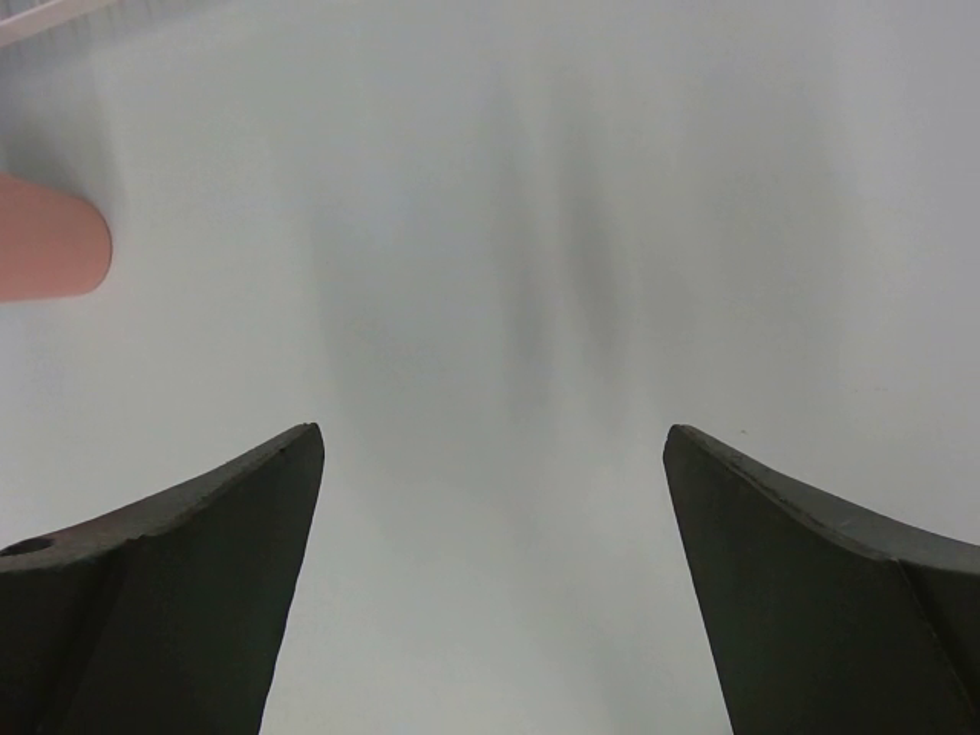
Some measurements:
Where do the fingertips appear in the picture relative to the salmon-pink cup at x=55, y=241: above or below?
Below

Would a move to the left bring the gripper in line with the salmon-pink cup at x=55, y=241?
Yes

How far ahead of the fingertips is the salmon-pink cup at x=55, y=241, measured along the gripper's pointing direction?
18 cm

